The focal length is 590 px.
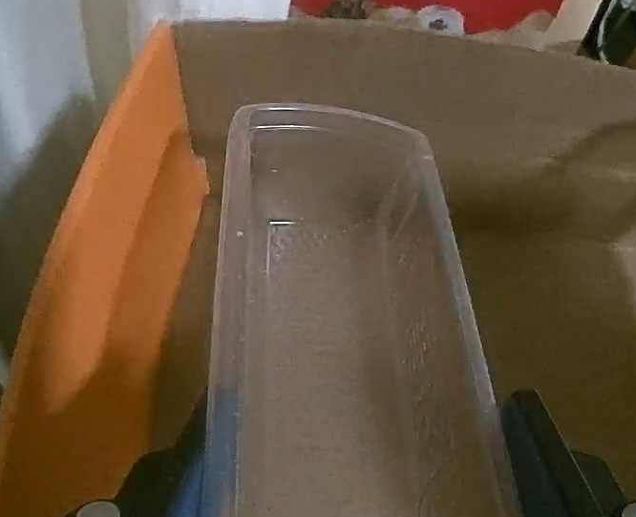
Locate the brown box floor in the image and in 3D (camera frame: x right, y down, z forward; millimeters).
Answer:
(604,364), at (120, 45, 226)

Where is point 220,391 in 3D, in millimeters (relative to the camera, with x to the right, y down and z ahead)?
(-18, 25, 107)

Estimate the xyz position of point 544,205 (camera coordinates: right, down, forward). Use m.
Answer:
(0.101, -0.024, 0.250)

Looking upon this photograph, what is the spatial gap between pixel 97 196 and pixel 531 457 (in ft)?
0.391

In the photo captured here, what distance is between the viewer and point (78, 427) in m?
0.137

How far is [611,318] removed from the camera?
9.42 inches

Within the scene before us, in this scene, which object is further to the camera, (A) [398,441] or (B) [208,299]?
(B) [208,299]

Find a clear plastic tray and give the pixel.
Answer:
(346, 450)

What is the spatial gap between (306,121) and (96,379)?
3.52 inches

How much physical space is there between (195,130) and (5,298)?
222mm

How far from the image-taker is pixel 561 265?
25.4 cm

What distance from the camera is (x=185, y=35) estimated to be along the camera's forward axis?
0.187 metres

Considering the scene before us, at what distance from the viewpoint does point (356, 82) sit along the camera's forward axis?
20.7cm

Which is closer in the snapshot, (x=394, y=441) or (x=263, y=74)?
(x=394, y=441)

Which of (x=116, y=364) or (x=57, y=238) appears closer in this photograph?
(x=57, y=238)

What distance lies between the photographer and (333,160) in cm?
16.3

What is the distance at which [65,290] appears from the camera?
0.427 ft

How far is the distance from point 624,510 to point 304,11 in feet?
1.841

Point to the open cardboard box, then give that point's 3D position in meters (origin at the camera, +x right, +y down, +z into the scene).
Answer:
[565, 135], at (0.100, -0.050, 0.221)

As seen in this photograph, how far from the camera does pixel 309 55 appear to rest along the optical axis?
198 mm
